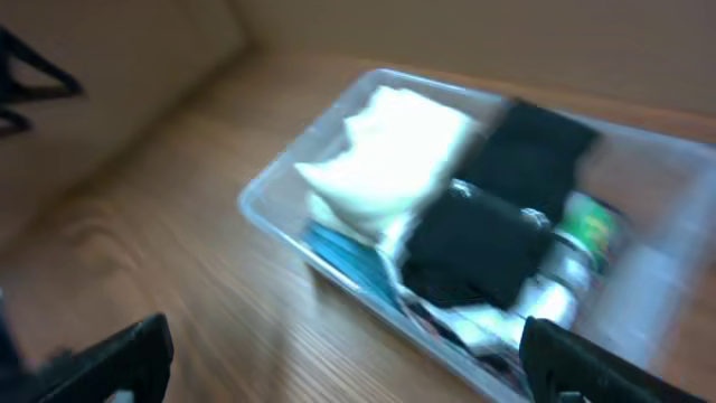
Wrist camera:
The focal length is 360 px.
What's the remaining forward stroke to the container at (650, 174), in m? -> 0.247 meters
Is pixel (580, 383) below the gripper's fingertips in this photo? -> yes
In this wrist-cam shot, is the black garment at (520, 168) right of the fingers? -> yes
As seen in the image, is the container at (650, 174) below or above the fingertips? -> above
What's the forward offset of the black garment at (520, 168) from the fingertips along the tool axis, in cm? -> 24.3 centimeters
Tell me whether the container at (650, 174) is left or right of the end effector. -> right
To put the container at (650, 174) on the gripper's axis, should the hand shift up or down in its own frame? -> down
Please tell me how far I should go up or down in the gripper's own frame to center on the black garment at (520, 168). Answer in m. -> 0.040 meters down
